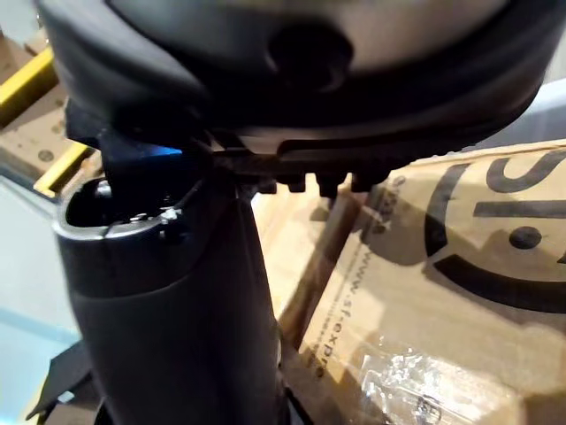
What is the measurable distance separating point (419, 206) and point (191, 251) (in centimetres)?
11.7

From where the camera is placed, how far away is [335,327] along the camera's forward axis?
12.7 centimetres

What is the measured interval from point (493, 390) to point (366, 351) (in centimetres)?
4.3

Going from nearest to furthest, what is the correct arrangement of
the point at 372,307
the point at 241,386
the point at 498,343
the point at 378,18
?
the point at 378,18
the point at 241,386
the point at 498,343
the point at 372,307

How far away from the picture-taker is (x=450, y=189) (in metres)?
0.12

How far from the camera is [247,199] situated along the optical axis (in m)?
0.07

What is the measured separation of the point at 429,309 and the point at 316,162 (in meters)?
0.08

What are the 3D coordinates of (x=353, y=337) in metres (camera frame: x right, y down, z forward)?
(0.029, 0.054, 0.119)

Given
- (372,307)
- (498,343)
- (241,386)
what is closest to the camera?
(241,386)

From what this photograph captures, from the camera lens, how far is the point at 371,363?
0.355 feet

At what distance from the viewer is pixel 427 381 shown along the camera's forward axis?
3.69 inches

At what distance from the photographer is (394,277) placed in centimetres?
12.2

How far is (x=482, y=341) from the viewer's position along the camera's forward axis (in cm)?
9.0

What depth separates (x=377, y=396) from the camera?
10.0cm

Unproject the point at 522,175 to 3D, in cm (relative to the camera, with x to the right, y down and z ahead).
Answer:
(9.5, -1.6, 10.8)

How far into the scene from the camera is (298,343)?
0.14 metres

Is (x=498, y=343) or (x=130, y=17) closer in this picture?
(x=130, y=17)

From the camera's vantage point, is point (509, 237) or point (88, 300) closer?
point (88, 300)

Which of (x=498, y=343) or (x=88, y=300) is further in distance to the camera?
(x=498, y=343)

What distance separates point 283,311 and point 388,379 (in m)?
0.06

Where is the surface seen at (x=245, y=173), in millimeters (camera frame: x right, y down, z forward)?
(-11, -11, 68)

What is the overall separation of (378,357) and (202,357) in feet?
0.27

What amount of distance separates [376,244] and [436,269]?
1.23 inches
